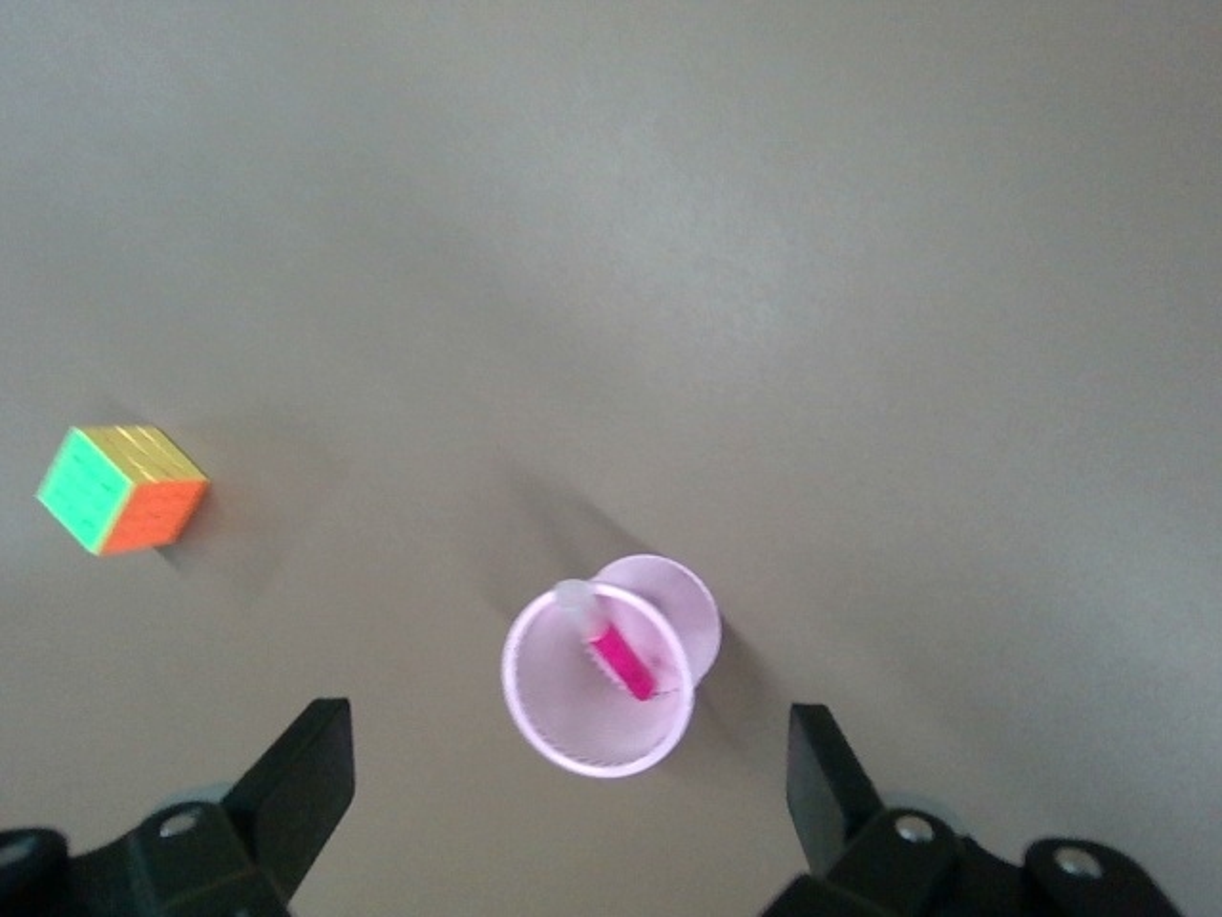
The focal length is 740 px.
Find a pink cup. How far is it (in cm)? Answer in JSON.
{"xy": [579, 717], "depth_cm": 38.1}
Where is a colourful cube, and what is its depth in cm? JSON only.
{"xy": [121, 486], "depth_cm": 46.0}
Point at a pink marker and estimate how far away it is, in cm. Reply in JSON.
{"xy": [575, 597], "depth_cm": 32.5}
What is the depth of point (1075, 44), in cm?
34.7
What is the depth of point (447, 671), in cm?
46.8
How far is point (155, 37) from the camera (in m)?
0.504
